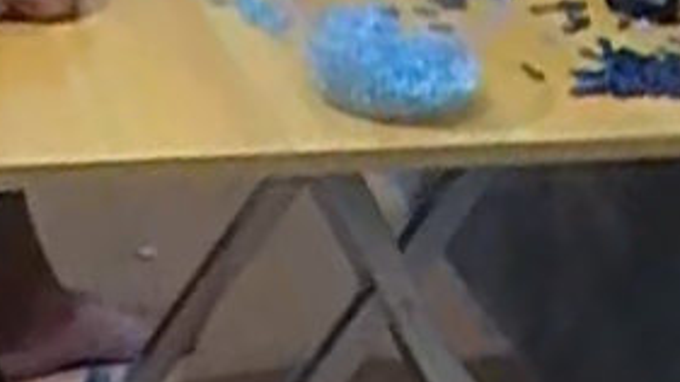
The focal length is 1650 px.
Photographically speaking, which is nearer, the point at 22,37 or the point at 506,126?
the point at 506,126

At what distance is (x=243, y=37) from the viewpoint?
113.8cm

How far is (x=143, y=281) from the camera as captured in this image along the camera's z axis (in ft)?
4.701

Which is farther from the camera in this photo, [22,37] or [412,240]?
[412,240]

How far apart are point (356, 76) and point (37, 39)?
0.246 m

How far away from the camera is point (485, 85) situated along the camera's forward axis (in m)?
0.980

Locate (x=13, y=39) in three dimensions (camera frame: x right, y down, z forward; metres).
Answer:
(-0.210, -0.098, 1.085)

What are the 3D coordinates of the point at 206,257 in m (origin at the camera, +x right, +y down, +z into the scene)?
(-0.107, 0.053, 1.350)

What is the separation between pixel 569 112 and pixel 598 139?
0.085 ft

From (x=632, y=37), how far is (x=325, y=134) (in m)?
0.254

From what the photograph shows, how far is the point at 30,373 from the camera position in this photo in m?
1.559

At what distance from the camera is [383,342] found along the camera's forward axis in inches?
48.87

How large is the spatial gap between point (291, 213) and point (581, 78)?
315 mm

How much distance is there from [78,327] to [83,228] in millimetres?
228

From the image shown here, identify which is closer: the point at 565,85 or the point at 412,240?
the point at 565,85

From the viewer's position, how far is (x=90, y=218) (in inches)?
49.84

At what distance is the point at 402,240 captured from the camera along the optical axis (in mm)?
1202

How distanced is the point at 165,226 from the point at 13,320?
0.623 ft

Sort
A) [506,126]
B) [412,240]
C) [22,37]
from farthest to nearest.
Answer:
[412,240] → [22,37] → [506,126]

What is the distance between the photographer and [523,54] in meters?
1.036

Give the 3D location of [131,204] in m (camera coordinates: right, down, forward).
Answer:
(-0.157, 0.010, 1.271)

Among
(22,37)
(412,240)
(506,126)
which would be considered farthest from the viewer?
(412,240)

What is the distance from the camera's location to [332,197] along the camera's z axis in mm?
1222
